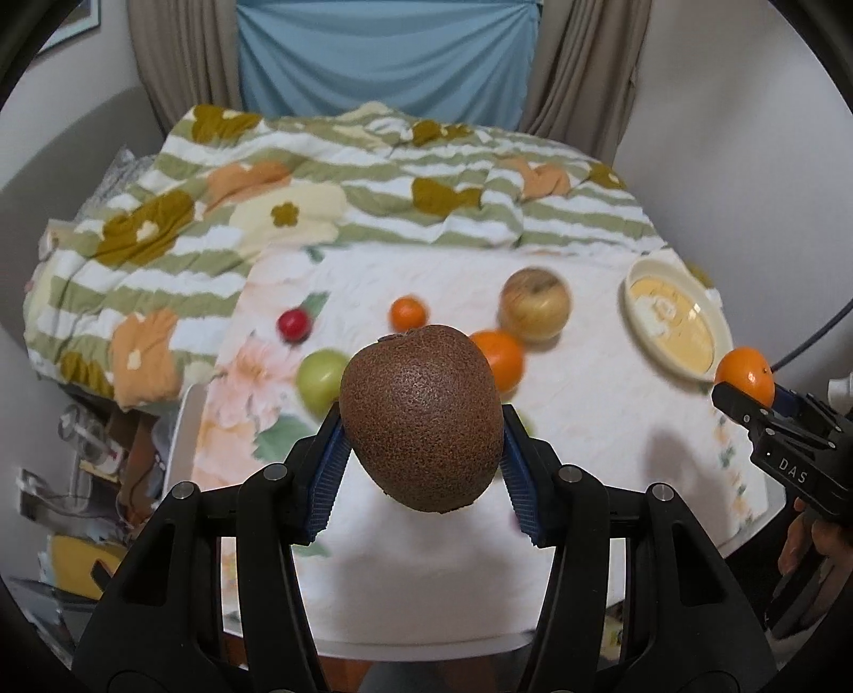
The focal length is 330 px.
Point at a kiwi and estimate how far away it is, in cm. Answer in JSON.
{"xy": [421, 415], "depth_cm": 8.7}
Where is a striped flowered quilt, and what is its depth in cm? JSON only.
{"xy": [371, 164], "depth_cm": 80.1}
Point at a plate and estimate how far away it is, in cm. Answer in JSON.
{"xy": [673, 319], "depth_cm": 35.8}
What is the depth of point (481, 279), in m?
0.37
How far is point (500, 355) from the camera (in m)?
0.26
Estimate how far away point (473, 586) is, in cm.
18.8
